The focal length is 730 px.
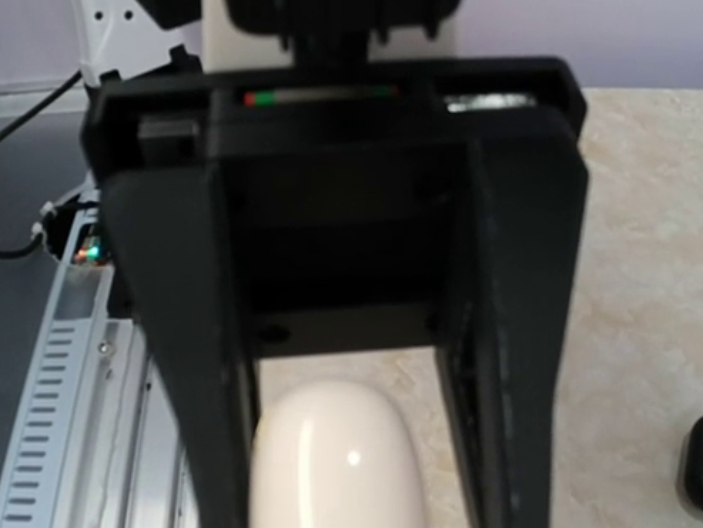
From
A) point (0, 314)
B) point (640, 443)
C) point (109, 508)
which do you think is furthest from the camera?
point (0, 314)

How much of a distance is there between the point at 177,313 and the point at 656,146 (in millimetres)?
606

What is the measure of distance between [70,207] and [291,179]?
19.73 inches

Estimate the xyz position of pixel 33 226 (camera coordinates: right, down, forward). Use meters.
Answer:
(-0.250, -0.030, 0.543)

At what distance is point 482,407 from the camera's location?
125mm

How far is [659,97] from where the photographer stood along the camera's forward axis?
2.222ft

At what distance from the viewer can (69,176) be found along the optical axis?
1.993 ft

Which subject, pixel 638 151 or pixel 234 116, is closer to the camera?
pixel 234 116

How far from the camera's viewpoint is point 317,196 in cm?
13.4

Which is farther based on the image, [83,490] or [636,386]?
[636,386]

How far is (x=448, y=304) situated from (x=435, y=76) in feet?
0.164

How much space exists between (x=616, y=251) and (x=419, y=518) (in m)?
0.491

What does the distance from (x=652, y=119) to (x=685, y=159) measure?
59 millimetres

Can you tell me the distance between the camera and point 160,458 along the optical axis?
1.392 ft

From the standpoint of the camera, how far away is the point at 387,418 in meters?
0.094

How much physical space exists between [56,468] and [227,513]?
36.3 centimetres

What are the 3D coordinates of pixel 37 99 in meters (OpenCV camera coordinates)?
(-0.315, -0.166, 0.685)

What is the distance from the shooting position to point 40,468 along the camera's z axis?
417 millimetres

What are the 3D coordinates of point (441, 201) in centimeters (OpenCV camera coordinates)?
(1.7, -1.2, 13.8)

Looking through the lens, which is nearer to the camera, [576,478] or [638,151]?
[576,478]

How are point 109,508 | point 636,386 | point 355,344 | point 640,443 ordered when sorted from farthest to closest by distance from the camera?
1. point 636,386
2. point 640,443
3. point 109,508
4. point 355,344

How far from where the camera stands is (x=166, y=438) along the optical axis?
43.4 centimetres

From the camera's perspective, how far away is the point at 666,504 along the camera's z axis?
40.1 cm
